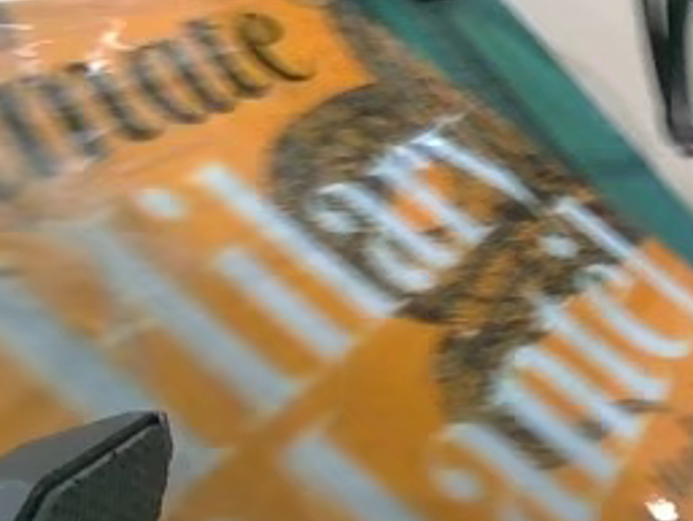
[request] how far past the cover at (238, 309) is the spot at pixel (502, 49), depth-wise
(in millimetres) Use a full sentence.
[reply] The spot at pixel (502, 49) is more remote from the camera than the cover at (238, 309) by 179 mm.
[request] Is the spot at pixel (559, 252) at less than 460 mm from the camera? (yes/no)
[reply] yes
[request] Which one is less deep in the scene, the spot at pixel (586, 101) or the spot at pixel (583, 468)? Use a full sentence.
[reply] Of the spot at pixel (586, 101) and the spot at pixel (583, 468), the one in front from the camera's view is the spot at pixel (583, 468).
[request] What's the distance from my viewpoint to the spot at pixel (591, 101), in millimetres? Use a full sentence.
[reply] The photo places the spot at pixel (591, 101) at a depth of 359 mm.
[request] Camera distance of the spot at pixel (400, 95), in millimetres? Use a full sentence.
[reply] In camera coordinates, the spot at pixel (400, 95) has a depth of 231 mm.
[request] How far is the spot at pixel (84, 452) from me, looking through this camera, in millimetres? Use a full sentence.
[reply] The spot at pixel (84, 452) appears at a camera distance of 85 mm.
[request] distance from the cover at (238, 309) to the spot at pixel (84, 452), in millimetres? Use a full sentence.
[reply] The Euclidean distance from the cover at (238, 309) to the spot at pixel (84, 452) measures 80 mm.
